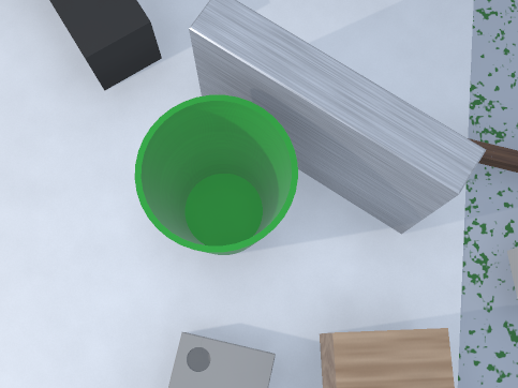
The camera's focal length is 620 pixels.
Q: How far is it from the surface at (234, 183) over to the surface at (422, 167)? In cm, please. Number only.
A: 13.4
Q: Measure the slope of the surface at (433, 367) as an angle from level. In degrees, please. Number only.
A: 0
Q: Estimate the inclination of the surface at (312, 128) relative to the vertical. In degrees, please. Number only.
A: 0
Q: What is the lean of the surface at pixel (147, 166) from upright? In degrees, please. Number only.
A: 8
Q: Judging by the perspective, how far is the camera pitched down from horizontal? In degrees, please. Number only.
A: 77
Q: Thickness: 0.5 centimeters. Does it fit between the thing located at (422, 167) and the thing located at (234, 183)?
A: Yes.
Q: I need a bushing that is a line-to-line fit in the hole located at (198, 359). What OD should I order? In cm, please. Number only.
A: 1.3
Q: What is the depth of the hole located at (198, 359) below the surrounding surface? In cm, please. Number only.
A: 0.8
